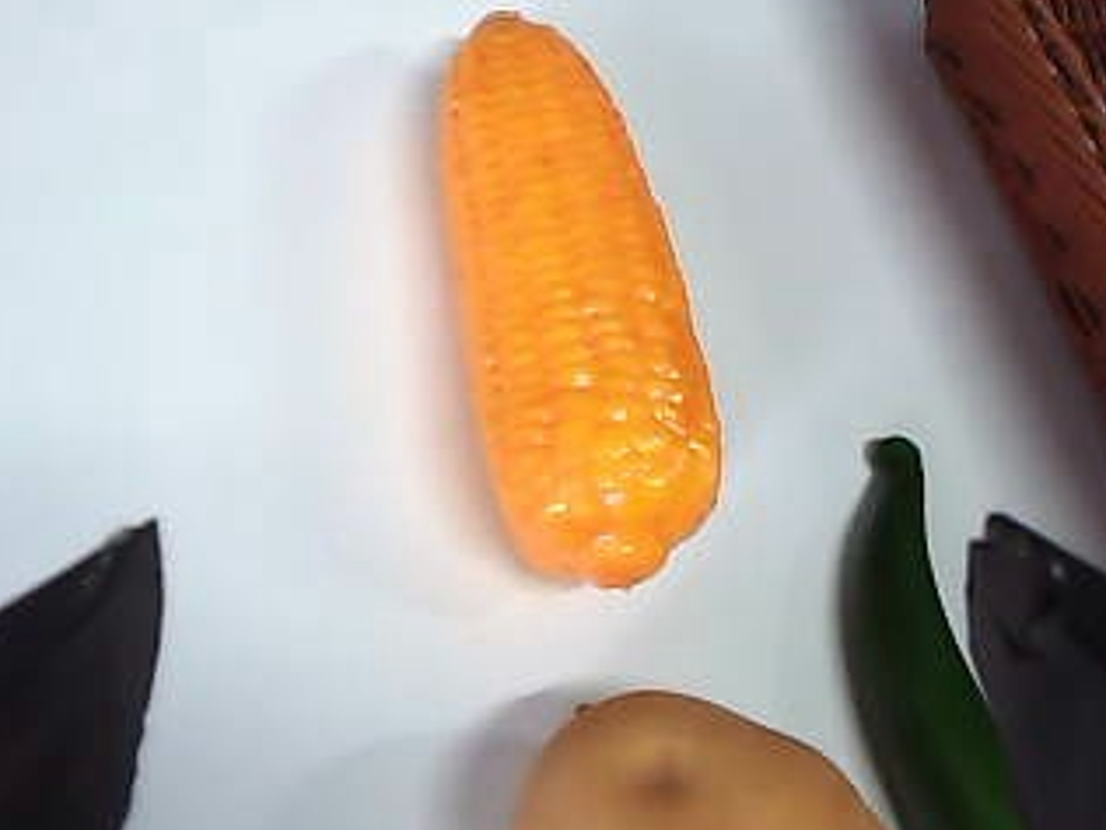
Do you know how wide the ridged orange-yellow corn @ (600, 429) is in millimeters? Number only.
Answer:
47
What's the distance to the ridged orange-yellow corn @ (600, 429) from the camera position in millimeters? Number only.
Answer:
303
